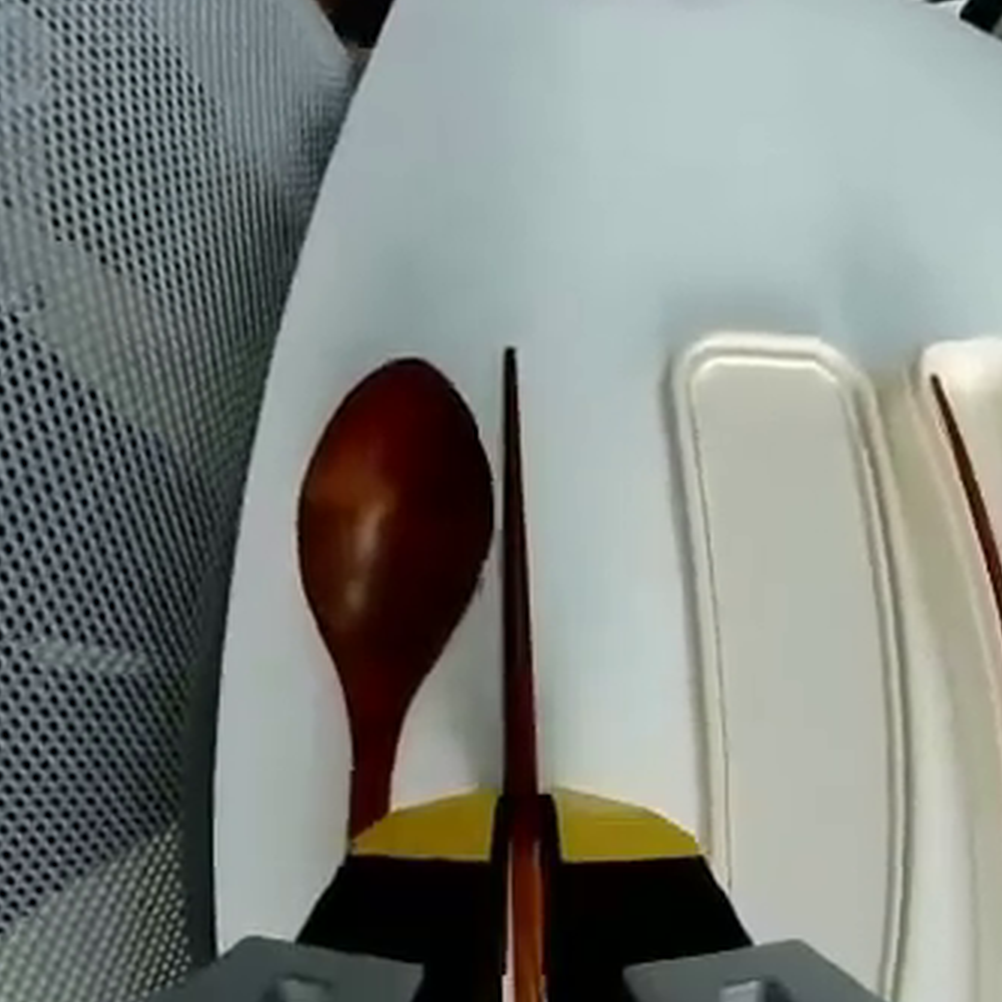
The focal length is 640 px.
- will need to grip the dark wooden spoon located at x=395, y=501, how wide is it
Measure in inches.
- It measures about 1.3 inches.
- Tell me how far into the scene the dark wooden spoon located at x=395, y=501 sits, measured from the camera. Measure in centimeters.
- Somewhere near 12.6 centimeters.
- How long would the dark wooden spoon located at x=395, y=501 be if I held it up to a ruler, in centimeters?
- close to 8.2 centimeters
